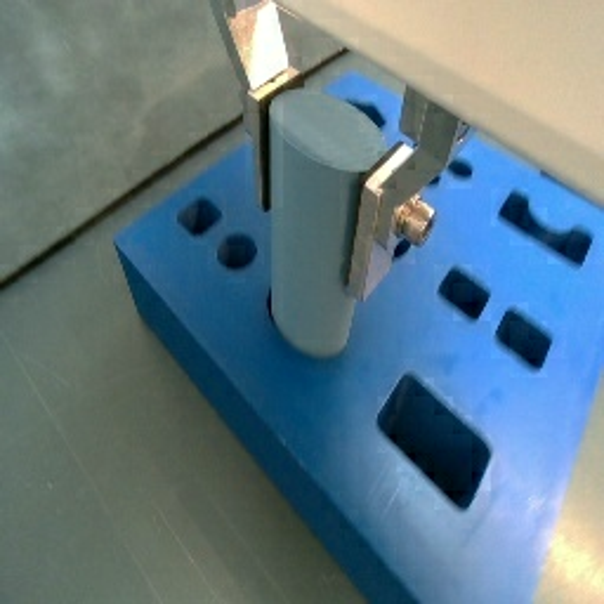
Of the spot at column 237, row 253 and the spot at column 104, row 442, the spot at column 104, row 442 is lower.
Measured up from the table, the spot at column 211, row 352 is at 0.05 m.
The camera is 0.19 m above the table.
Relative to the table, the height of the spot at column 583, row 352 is 0.05 m.
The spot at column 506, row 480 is 0.05 m above the table.
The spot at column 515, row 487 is 0.05 m above the table.
